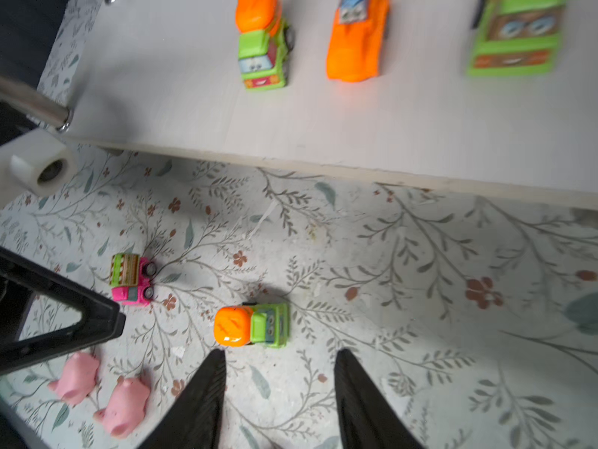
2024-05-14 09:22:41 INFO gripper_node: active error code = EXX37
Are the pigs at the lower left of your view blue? No, the pigs at the lower left are pink.
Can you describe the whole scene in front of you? I'm looking down at a white shelf or board with several small toy vehicles on it, above a surface covered in a leafy floral pattern. More small toys, including vehicles and pink pigs, lie on the patterned surface. Dark gripper fingers reach in from the bottom edge, and a dark jaw-like part and some metal and white hardware are at the left.
Please give distance of the orange dome seen at (233, 326) from the spot at pixel (449, 411). About 143 millimeters
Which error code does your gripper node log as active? The active error code is EXX37.
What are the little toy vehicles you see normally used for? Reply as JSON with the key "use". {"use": "children's play"}
